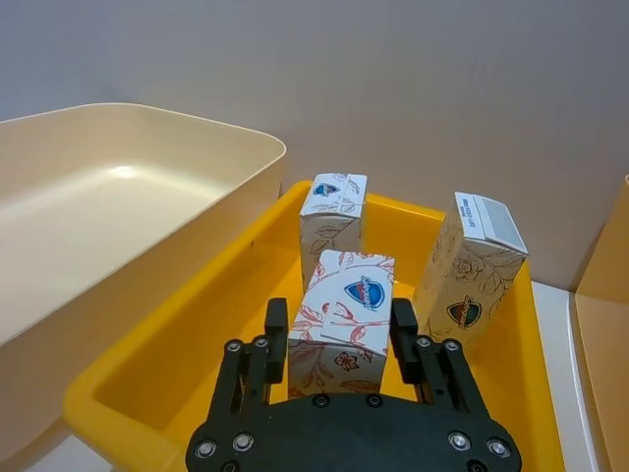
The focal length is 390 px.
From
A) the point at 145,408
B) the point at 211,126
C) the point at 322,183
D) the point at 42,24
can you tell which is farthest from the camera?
the point at 42,24

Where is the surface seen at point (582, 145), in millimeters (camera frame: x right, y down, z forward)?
(210, -72, 302)

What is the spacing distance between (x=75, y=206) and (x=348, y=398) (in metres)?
0.380

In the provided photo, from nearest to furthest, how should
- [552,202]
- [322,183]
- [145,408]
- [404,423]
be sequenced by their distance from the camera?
[404,423], [145,408], [322,183], [552,202]

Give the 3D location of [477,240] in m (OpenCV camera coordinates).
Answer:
(0.087, 0.002, 0.208)

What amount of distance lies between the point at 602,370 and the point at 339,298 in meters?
0.202

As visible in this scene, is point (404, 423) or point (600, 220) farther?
point (600, 220)

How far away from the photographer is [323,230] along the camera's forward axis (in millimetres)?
215

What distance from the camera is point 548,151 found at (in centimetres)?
31.2

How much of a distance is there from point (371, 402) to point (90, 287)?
13.9cm

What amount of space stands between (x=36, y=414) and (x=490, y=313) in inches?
9.55

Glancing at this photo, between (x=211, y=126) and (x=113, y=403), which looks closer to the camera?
(x=113, y=403)

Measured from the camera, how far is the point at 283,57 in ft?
1.167

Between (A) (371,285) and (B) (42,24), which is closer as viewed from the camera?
(A) (371,285)

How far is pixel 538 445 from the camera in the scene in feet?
0.471

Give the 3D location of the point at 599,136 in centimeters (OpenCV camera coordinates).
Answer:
(21.8, -7.7, 29.5)

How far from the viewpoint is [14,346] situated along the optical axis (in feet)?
0.502

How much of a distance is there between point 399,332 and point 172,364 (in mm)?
114

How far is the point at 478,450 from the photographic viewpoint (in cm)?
10.5

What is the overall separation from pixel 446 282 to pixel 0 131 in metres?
0.404

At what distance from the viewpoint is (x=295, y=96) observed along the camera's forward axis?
0.370 m

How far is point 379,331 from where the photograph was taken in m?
0.140

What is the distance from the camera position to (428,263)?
11.13 inches
